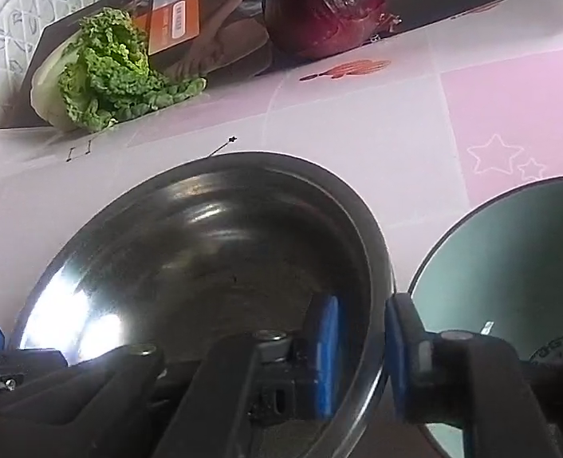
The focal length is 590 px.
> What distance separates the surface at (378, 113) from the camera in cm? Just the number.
31.7
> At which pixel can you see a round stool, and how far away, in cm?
not in view
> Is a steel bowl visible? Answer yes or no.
yes
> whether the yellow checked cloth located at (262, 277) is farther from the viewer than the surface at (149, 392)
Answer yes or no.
not in view
